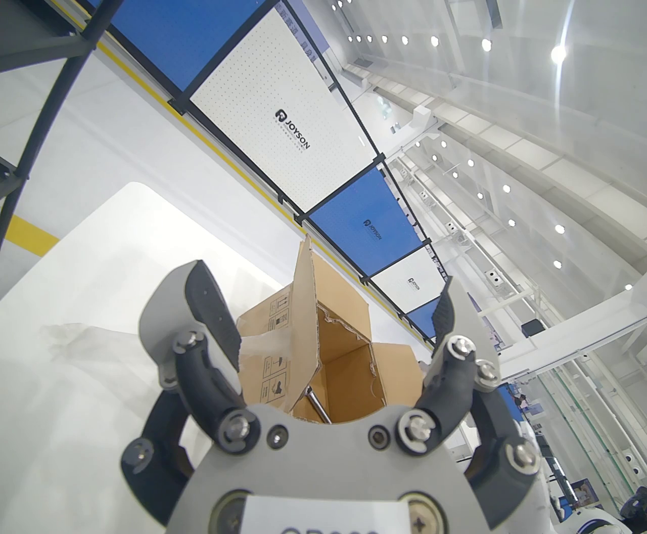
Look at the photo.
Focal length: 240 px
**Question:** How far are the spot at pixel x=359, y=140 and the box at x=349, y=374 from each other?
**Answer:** 2.22 m

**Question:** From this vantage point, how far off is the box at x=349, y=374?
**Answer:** 0.62 m

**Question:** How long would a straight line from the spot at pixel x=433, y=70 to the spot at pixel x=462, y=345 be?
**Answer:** 8.56 m

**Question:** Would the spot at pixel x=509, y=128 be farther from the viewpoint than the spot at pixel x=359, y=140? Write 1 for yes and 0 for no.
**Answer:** 1

